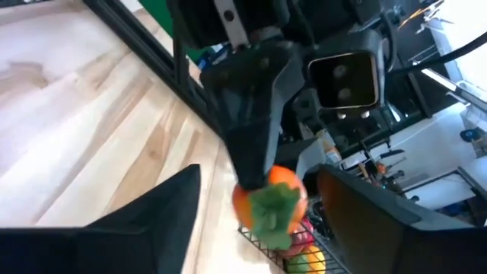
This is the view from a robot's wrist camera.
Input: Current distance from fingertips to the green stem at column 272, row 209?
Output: approx. 1.4 cm
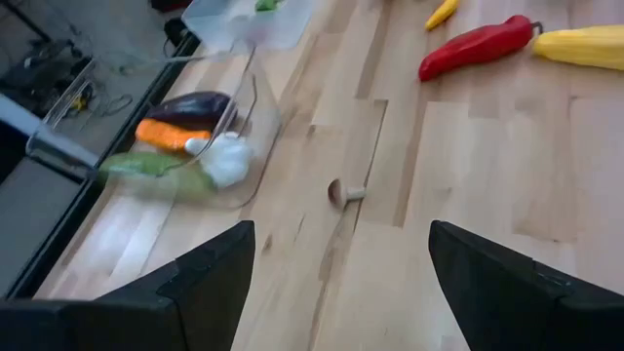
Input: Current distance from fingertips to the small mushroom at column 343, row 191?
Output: approx. 19.3 cm
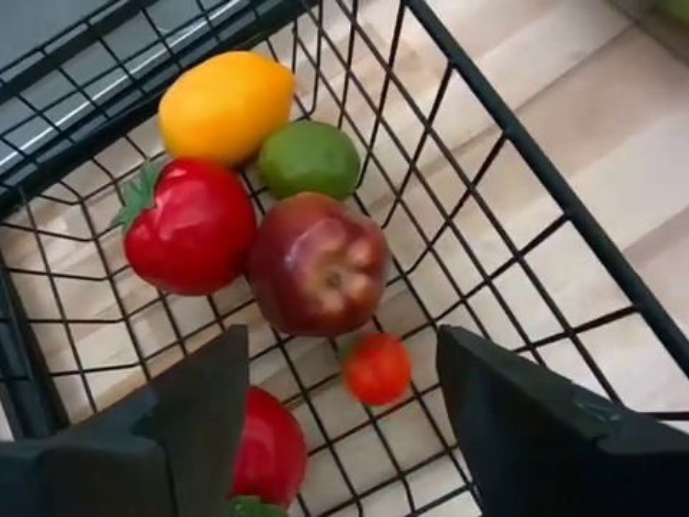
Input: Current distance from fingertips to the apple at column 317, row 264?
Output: approx. 7.6 cm
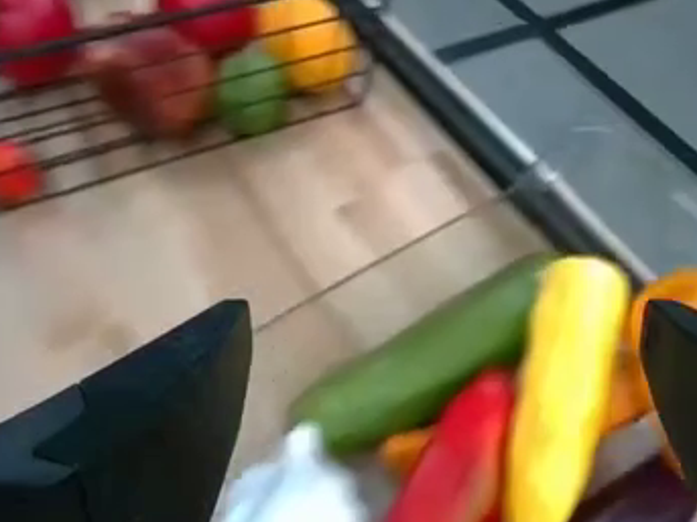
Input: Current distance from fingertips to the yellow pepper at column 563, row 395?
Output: approx. 17.1 cm
